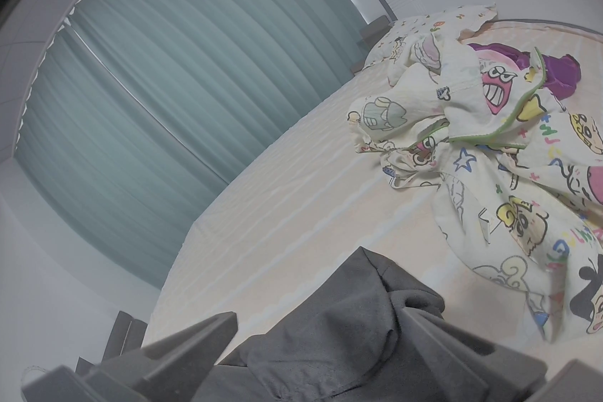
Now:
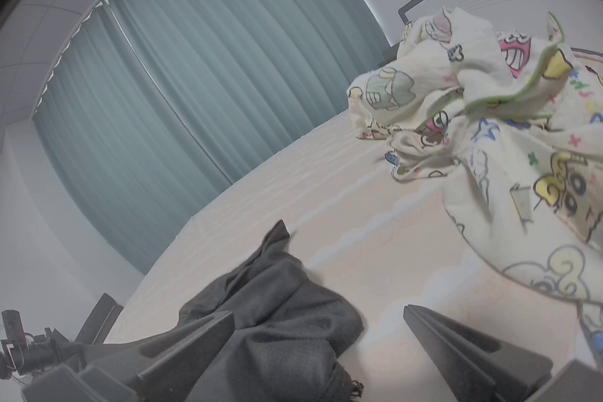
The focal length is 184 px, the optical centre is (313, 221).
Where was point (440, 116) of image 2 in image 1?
[429, 140]
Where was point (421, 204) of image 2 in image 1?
[415, 213]
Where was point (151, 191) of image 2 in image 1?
[148, 203]
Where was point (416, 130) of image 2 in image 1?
[408, 149]
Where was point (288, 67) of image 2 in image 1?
[267, 59]
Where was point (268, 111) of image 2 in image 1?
[252, 106]
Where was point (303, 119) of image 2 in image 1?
[289, 110]
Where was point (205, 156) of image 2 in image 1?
[196, 160]
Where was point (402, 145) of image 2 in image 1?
[397, 163]
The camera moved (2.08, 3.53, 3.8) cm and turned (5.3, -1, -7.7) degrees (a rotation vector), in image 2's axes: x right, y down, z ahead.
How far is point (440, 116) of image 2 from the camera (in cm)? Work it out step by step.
Match in image 1: (429, 140)
Lens distortion: too large to triangulate
Depth ≈ 11.6 cm
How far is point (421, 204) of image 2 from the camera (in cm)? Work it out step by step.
Match in image 1: (415, 213)
Lens distortion: too large to triangulate
Depth ≈ 13.4 cm
